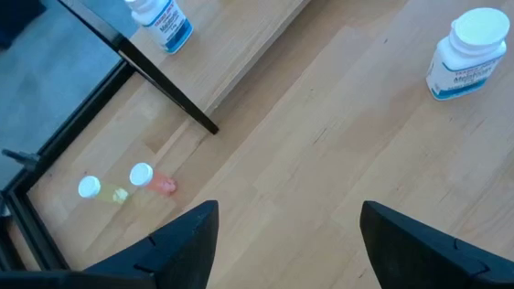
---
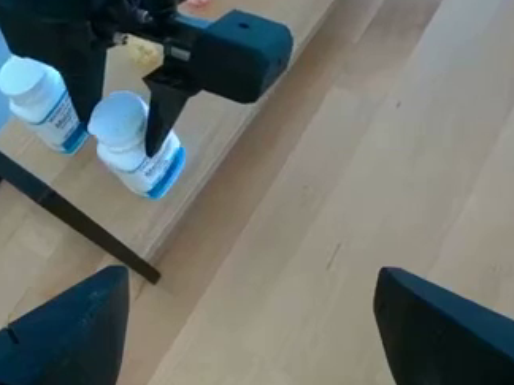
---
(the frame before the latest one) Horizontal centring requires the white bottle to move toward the left.
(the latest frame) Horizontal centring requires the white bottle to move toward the right.
